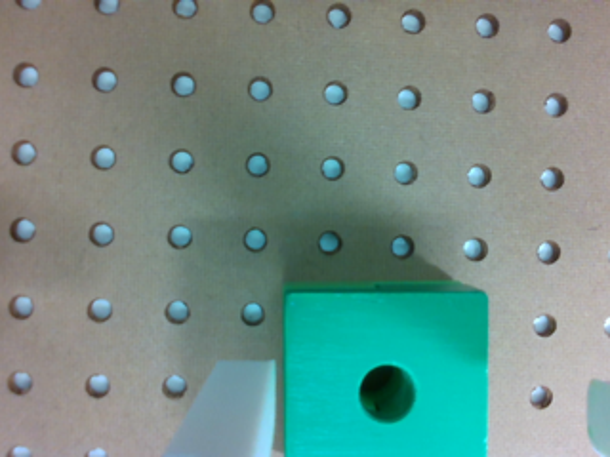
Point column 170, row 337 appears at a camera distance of 7.7 inches.
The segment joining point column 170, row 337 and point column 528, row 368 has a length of 4.8 inches.
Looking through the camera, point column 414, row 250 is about 7.8 inches away.
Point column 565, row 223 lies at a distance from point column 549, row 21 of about 2.7 inches.
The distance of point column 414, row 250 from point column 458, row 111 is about 1.9 inches.
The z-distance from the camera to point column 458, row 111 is 7.8 inches.
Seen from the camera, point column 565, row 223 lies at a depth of 7.9 inches.
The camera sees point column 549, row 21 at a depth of 7.8 inches.
